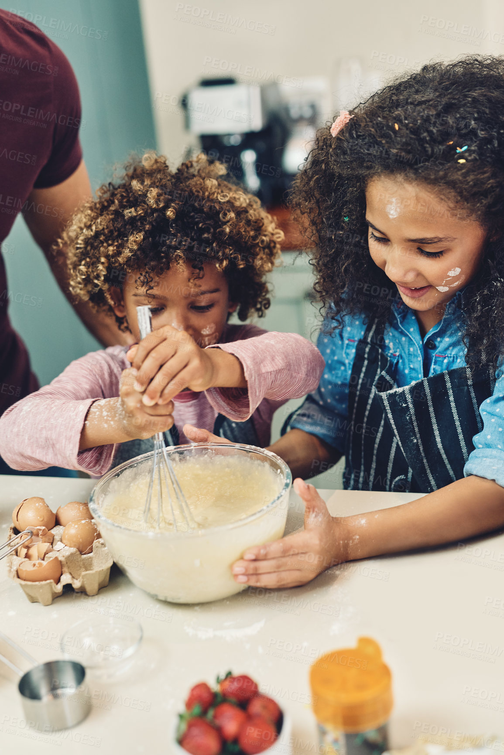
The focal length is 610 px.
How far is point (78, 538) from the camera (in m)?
0.82
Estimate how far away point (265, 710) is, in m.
0.51
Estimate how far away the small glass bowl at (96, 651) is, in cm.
68.8
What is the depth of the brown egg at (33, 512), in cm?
87.4
